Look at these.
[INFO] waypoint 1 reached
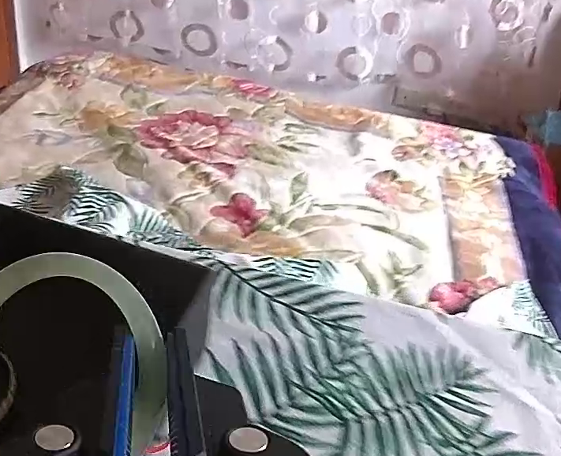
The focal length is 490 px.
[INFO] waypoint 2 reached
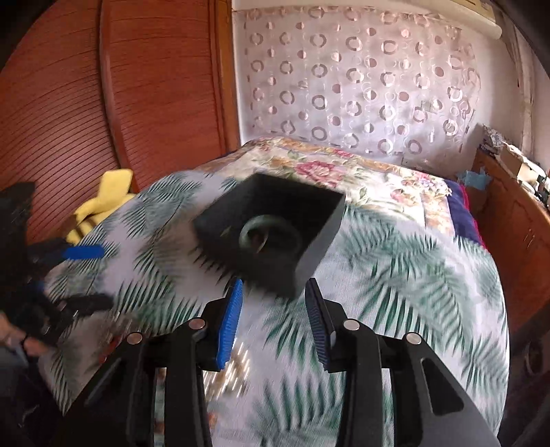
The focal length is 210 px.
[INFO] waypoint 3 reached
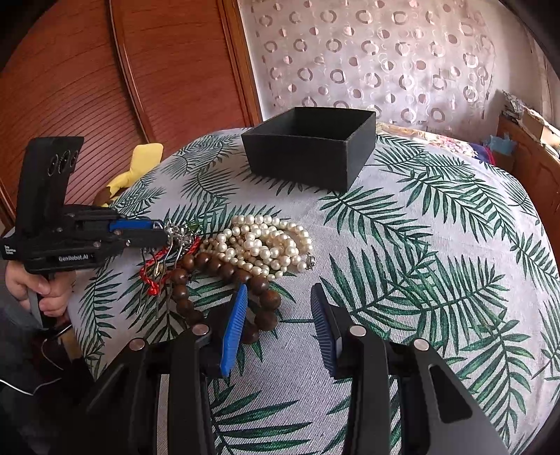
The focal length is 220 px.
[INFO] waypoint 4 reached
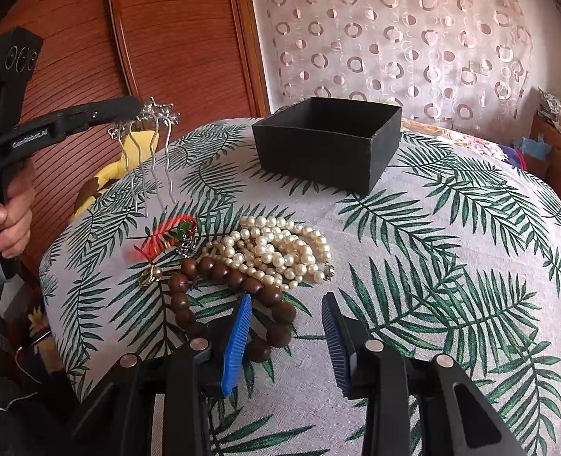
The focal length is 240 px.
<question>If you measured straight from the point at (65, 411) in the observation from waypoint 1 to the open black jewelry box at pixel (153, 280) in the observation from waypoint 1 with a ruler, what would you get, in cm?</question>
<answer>Close to 13.1 cm.</answer>
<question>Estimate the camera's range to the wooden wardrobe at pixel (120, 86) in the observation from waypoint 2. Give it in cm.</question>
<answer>54.9 cm from the camera.</answer>
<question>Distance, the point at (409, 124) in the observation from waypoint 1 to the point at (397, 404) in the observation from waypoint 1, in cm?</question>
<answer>114.1 cm</answer>
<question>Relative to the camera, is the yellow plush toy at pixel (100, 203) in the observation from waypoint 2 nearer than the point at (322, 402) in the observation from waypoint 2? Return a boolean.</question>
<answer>false</answer>
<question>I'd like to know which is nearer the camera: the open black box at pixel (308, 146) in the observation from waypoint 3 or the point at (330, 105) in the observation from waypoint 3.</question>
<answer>Closer: the open black box at pixel (308, 146) in the observation from waypoint 3</answer>
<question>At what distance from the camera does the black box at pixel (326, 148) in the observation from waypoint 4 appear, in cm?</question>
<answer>20.1 cm.</answer>
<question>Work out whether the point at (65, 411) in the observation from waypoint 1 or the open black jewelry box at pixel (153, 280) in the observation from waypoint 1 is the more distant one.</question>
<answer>Farther: the open black jewelry box at pixel (153, 280) in the observation from waypoint 1</answer>
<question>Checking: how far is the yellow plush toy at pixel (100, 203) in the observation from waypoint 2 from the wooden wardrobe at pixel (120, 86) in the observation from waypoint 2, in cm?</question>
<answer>About 53.6 cm, straight-line.</answer>
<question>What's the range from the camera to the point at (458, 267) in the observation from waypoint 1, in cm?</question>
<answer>Depth: 80.8 cm.</answer>
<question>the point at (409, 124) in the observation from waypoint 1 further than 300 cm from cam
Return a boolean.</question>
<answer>false</answer>
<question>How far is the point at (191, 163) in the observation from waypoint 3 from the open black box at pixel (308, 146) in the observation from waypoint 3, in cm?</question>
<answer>roughly 25.3 cm</answer>
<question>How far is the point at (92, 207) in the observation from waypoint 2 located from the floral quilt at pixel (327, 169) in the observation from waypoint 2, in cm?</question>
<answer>Roughly 108.8 cm in a straight line.</answer>
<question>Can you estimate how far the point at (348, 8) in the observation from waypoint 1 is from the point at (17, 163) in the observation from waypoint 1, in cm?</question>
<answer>About 146.0 cm apart.</answer>
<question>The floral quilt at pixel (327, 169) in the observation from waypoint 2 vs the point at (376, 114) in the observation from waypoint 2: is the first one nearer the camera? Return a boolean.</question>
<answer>true</answer>
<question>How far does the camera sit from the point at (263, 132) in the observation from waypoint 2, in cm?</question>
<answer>Approximately 213.7 cm.</answer>
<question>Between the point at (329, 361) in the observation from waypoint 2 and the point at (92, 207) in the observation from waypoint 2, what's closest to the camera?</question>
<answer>The point at (329, 361) in the observation from waypoint 2 is the nearer one.</answer>
